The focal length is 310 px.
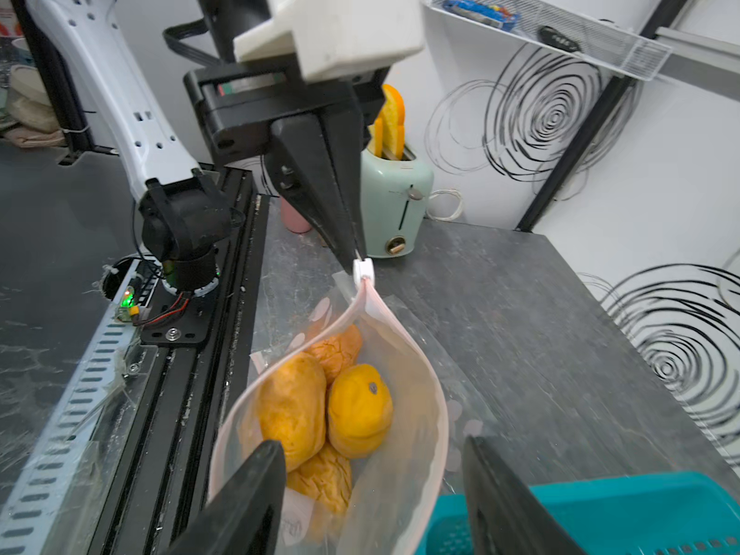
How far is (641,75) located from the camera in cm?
54.9

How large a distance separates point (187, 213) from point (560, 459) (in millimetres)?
531

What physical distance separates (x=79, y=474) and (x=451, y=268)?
0.570 meters

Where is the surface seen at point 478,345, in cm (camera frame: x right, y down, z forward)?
(17.6, 10.2, 49.8)

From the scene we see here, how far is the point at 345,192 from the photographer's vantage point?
0.159m

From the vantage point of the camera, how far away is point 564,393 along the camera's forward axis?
0.478 meters

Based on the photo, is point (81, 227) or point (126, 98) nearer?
point (126, 98)

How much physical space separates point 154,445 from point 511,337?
1.670 ft

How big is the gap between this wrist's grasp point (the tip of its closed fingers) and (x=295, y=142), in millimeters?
124

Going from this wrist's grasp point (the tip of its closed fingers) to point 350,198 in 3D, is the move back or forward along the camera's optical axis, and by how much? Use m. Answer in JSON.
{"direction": "forward", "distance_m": 0.065}

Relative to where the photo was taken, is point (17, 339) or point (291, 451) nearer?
point (291, 451)

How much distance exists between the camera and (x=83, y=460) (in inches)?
11.15

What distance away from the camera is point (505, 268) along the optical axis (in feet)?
2.191

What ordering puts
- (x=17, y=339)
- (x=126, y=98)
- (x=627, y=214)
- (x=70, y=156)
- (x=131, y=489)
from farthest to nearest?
(x=627, y=214) → (x=70, y=156) → (x=17, y=339) → (x=126, y=98) → (x=131, y=489)

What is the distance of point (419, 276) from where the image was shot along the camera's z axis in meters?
0.576

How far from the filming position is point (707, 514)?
309 millimetres

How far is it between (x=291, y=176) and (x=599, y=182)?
79.7cm

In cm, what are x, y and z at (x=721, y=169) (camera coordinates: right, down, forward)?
(58.6, -16.7, 50.8)

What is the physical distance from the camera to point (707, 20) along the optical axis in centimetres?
52.3

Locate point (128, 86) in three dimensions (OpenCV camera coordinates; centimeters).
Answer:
(-24.6, -18.2, 31.8)

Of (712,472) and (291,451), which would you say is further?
(712,472)

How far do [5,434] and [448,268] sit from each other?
607 millimetres

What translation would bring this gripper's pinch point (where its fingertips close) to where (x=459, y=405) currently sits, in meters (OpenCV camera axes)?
(0.118, 0.109, 0.317)

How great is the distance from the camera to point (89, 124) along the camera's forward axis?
0.553 m

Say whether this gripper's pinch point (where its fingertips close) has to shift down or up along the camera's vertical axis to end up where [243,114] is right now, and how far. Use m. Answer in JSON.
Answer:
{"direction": "up", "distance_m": 0.116}

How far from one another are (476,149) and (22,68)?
0.846 meters

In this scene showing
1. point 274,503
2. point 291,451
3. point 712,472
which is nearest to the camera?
point 274,503
